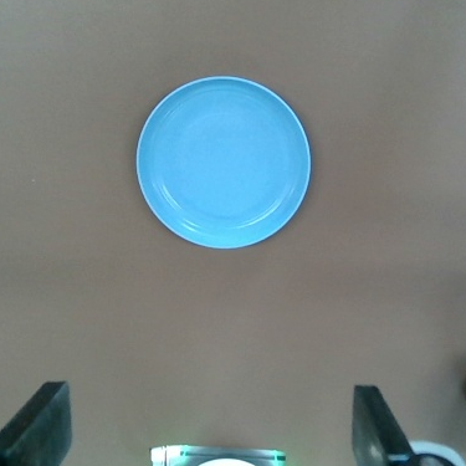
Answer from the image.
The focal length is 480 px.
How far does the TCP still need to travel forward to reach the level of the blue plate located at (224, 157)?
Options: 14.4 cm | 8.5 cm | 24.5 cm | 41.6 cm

41.6 cm

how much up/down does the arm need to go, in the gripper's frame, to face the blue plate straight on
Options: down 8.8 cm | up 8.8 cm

up 8.8 cm

